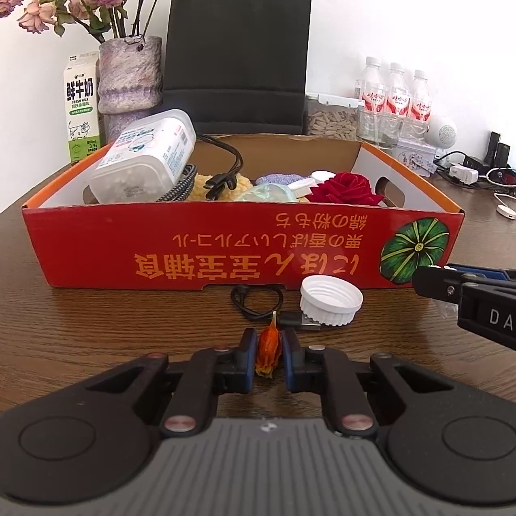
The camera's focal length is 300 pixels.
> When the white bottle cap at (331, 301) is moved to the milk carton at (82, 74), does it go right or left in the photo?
left
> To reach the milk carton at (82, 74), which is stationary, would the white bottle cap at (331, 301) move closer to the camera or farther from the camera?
farther
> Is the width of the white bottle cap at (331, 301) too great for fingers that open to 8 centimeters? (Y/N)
N
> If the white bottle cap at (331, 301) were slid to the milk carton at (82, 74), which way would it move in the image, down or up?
up
